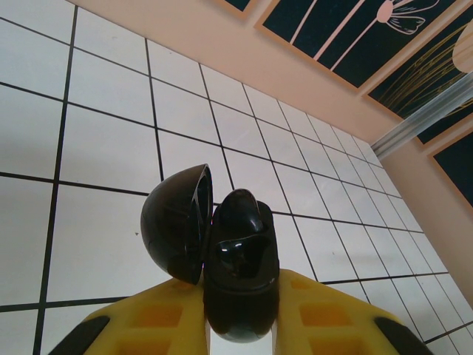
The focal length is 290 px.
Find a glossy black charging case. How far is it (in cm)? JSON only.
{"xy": [232, 242], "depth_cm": 7.9}
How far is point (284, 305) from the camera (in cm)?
7.0
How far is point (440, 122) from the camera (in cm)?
79.5
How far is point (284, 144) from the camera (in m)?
0.542
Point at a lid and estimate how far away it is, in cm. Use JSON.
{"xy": [176, 214], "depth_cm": 7.5}
